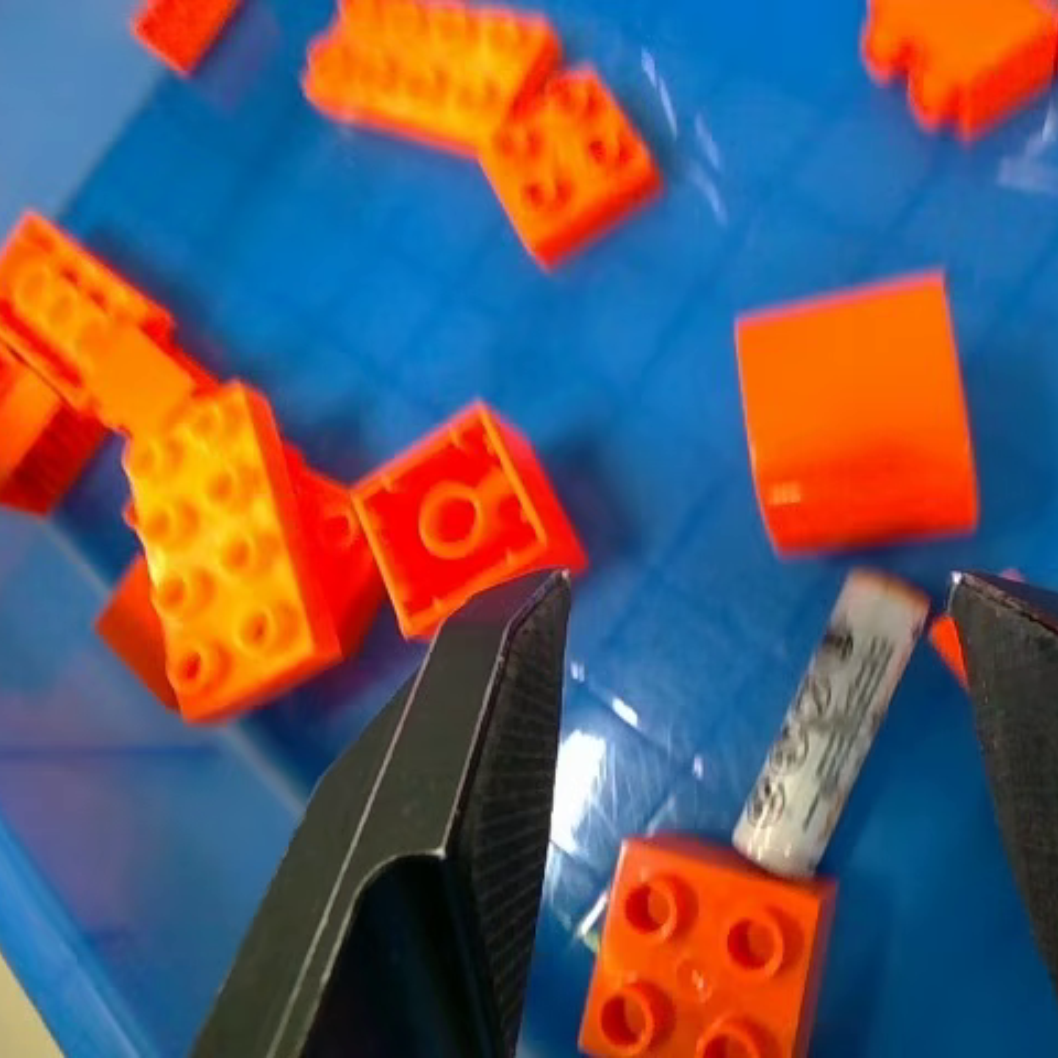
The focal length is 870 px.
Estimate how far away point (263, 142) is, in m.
0.23
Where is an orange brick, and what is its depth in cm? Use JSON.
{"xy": [569, 166], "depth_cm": 18.4}
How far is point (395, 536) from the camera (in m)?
0.15
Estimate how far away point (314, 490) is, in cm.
17.2
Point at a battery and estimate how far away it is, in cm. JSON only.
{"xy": [785, 827], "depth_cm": 13.1}
